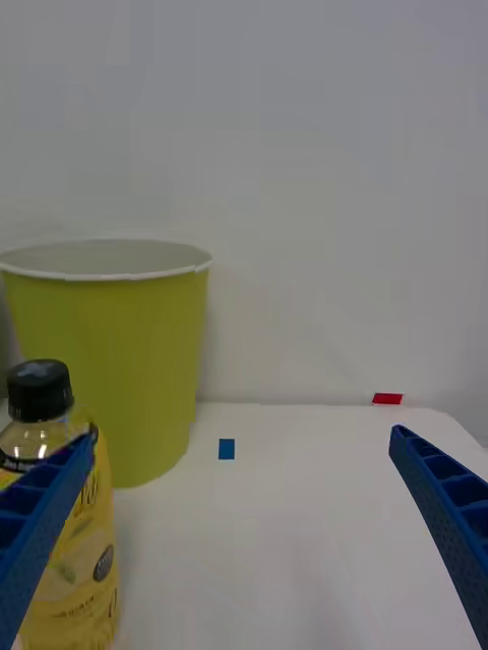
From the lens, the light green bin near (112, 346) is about 33.7 centimeters away.
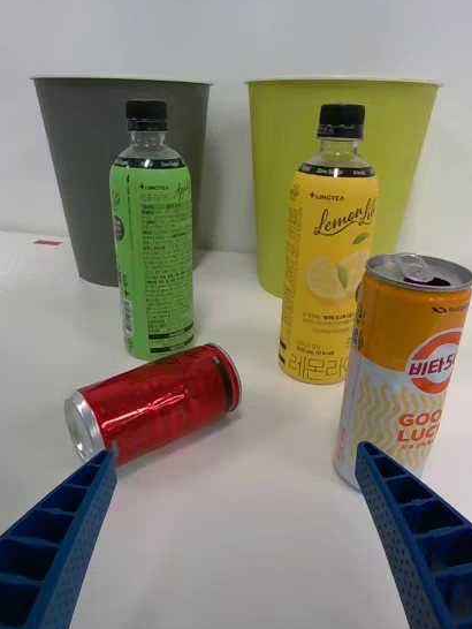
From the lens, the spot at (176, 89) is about 46.4 centimeters away.
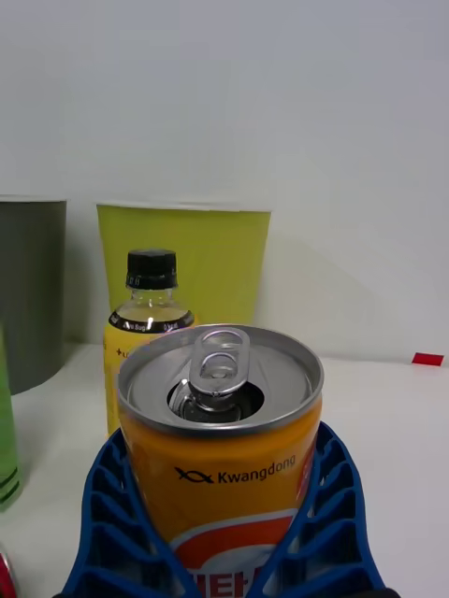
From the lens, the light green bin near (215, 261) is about 36.2 centimeters away.
